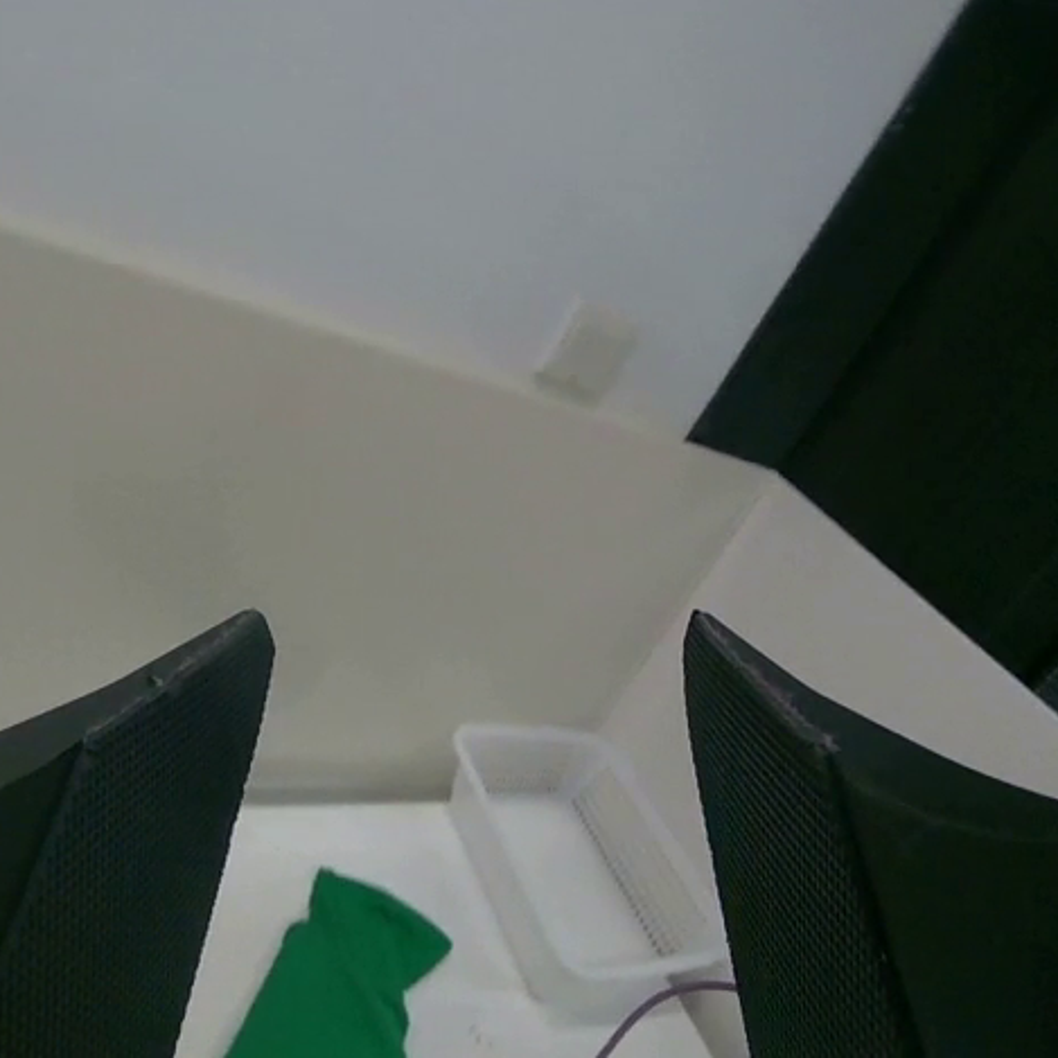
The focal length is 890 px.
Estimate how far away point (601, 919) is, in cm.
107.7
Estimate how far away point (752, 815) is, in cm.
10.7
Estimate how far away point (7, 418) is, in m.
0.631
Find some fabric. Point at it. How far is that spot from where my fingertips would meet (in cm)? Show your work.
Where the fingertips would meet: pixel (471, 624), depth ≈ 14.9 cm
Fabric: pixel (350, 962), depth ≈ 85.8 cm
Forward = object depth - fingertip depth = 85.8 - 14.9 = 70.9 cm
Right of the fingertips ≈ -14.7 cm
Down from the fingertips ≈ 40.9 cm
Total distance = √(forward² + right² + down²) = √(70.9² + (-14.7)² + 40.9²) = 83.2 cm
